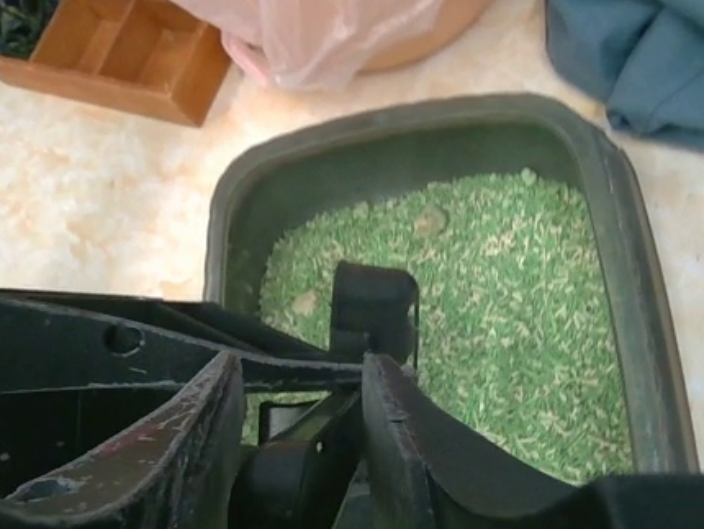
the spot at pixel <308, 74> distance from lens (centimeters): 39.7
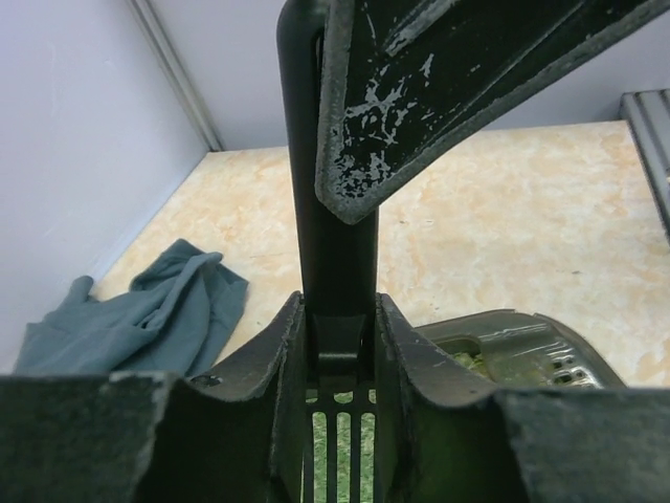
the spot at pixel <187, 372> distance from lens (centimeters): 39.8
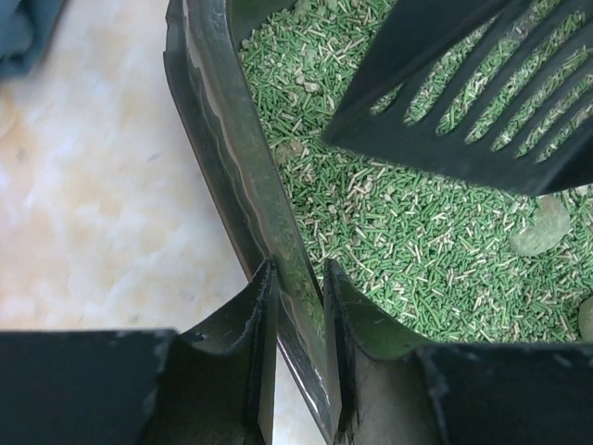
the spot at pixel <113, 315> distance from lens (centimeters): 23.4
